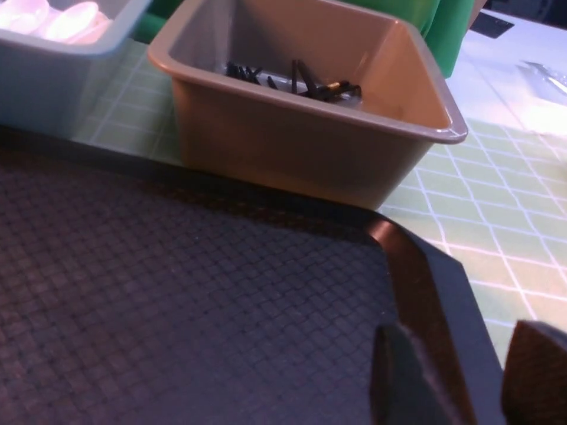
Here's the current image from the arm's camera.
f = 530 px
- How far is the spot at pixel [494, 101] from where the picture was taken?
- 75.9 centimetres.
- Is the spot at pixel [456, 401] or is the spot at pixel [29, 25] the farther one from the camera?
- The spot at pixel [29, 25].
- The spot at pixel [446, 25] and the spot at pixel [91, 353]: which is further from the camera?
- The spot at pixel [446, 25].
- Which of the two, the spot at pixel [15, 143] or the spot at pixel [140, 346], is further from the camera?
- The spot at pixel [15, 143].
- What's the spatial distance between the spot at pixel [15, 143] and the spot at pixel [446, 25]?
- 50.1 centimetres.
